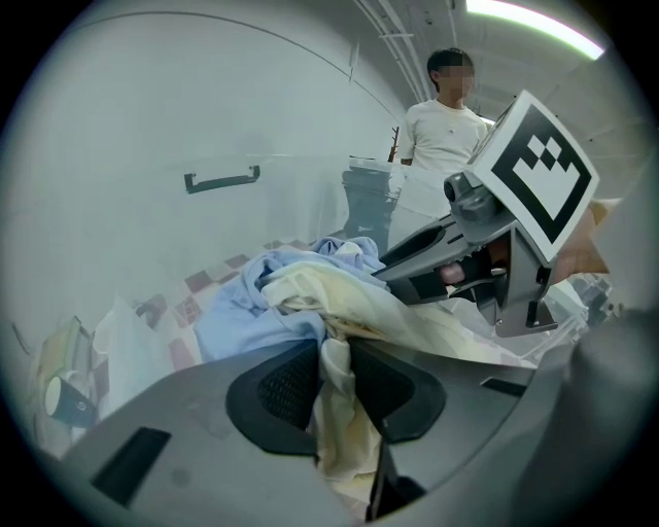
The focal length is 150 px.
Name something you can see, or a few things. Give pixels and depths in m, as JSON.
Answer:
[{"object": "blue garment", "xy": [232, 314], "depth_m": 0.102}, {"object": "cream garment", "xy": [345, 310], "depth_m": 0.098}]

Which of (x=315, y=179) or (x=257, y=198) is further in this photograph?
(x=315, y=179)

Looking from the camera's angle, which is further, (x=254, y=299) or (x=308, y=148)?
(x=308, y=148)

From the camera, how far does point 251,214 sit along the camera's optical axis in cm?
40.2

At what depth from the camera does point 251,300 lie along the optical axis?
10.7 cm

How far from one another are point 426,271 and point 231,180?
16.22 inches

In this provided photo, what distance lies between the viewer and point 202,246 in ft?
1.111

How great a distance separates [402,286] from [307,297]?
0.073 meters

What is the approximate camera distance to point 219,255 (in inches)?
15.73

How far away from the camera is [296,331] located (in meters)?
0.094

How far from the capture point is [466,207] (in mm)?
91

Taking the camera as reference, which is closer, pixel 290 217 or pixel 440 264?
pixel 440 264

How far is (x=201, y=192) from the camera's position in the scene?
265 millimetres

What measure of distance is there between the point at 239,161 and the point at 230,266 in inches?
11.29

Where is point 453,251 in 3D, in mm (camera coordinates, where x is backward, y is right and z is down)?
(-89, 81, -8)

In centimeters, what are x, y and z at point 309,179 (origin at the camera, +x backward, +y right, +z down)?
(-43.6, -7.1, -25.3)

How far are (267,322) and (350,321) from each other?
0.055 metres

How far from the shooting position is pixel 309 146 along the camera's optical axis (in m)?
1.242
